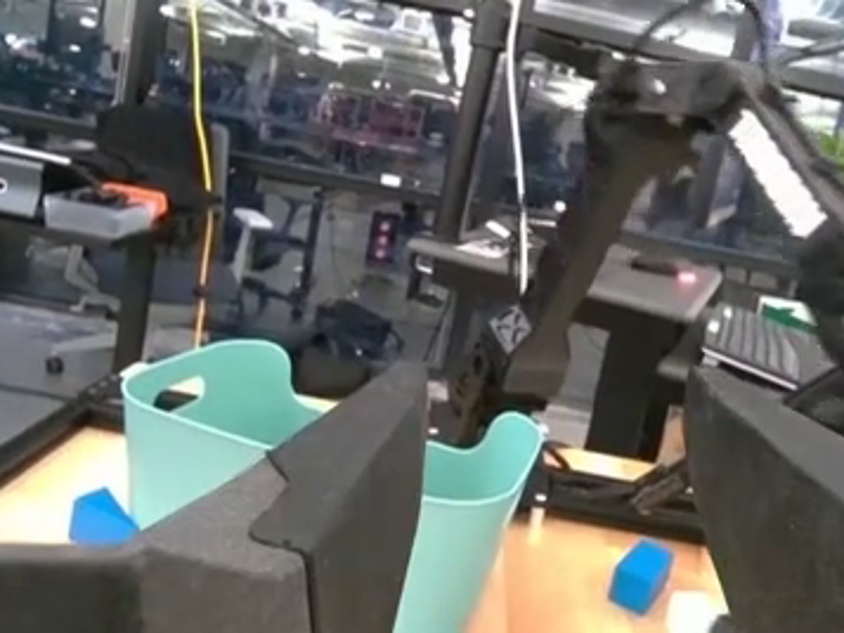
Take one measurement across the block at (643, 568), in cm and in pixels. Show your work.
Actual span: about 5.8 cm
Edges: (624, 607), (656, 544)
Apparent span = sqrt((656 - 624)^2 + (607 - 544)^2) = 71 px
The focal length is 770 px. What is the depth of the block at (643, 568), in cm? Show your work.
Depth = focal length * actual span / apparent span = 770 * 5.8 / 71 = 62.9 cm
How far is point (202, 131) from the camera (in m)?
2.459
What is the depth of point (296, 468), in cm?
7.3
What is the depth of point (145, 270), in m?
2.071
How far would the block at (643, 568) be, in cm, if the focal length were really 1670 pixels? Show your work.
Depth = focal length * actual span / apparent span = 1670 * 5.8 / 71 = 136.4 cm
